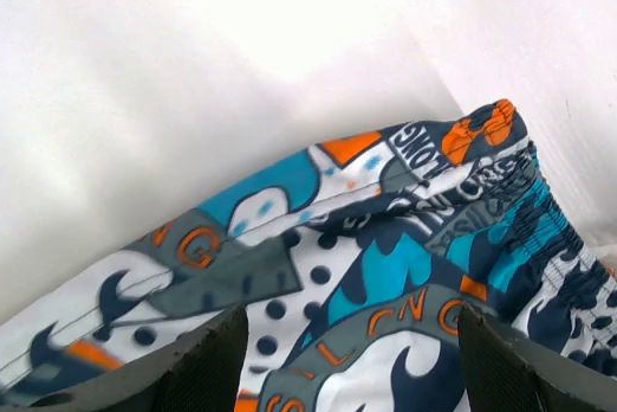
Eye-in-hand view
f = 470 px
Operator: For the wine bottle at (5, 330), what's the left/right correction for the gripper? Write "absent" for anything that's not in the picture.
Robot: absent
